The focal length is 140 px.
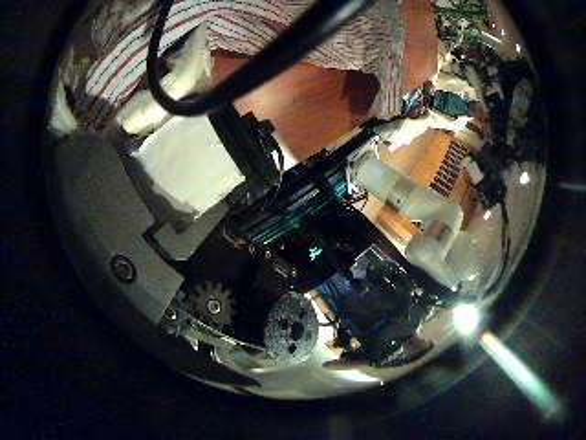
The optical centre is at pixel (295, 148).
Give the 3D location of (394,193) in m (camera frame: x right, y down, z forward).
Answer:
(0.235, 0.106, 0.274)

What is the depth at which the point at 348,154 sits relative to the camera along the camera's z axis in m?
0.334

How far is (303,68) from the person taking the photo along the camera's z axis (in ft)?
0.449

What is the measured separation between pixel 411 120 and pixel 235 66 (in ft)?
2.505

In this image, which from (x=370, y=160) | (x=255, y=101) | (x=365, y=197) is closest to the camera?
(x=255, y=101)

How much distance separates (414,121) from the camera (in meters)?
0.539

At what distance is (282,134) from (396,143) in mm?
746

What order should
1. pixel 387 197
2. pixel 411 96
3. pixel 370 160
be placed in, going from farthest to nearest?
pixel 411 96
pixel 370 160
pixel 387 197

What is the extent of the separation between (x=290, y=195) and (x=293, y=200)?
2.2 centimetres

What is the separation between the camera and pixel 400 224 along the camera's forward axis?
337.9 cm

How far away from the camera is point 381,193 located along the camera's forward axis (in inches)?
11.91

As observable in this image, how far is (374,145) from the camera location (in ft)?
1.214

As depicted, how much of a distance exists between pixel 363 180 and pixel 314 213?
0.557ft

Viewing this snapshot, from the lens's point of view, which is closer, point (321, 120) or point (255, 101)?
point (255, 101)

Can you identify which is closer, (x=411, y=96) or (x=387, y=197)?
(x=387, y=197)

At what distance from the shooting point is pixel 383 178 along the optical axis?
308 millimetres

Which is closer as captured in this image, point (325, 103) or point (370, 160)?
point (325, 103)

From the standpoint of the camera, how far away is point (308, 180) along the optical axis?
0.317 m

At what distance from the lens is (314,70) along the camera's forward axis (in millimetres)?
143

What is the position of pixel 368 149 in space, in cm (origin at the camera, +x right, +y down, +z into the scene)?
(20.8, 0.3, 36.3)

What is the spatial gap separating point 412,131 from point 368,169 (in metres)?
0.503

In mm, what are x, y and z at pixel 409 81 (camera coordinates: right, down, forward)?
(281, -165, 256)

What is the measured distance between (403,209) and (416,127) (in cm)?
54.8
